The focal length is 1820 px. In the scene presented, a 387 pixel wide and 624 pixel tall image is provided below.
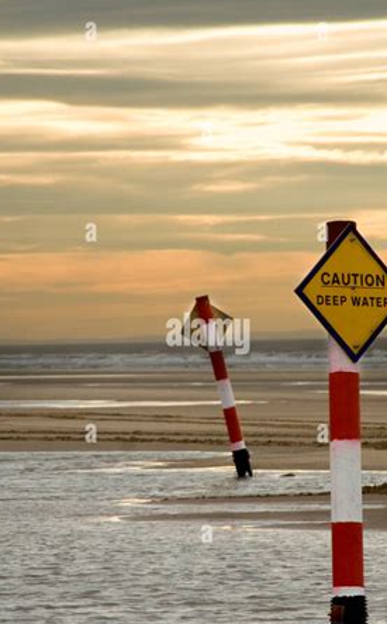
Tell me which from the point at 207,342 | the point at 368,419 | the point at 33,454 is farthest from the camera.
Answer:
the point at 368,419

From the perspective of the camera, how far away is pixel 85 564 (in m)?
14.4

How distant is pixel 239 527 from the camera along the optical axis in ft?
55.8

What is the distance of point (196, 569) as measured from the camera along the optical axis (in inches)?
549

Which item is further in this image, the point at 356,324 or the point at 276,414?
the point at 276,414

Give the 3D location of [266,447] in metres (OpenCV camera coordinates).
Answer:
(1.19, 2.19, 29.36)

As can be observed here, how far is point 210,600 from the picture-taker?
1232cm

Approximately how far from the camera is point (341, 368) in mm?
10114

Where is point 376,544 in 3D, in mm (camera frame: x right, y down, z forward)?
(1577, 2001, 15580)

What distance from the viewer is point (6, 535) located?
16552 mm

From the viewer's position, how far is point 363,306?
10257 millimetres

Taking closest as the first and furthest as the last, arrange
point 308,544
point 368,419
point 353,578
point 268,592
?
point 353,578, point 268,592, point 308,544, point 368,419

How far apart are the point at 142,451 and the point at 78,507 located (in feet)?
31.7

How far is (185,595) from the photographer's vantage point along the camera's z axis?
495 inches

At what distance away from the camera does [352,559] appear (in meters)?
10.2

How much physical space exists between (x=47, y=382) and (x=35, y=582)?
59611mm

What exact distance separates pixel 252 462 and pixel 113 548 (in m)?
10.7

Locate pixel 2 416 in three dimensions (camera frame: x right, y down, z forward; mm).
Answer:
(-4517, 2458, 42825)

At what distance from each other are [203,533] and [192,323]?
213 inches

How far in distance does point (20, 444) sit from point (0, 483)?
27.3 ft

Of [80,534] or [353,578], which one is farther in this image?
[80,534]

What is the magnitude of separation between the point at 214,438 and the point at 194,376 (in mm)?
44983

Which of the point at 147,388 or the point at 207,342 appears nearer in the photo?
the point at 207,342
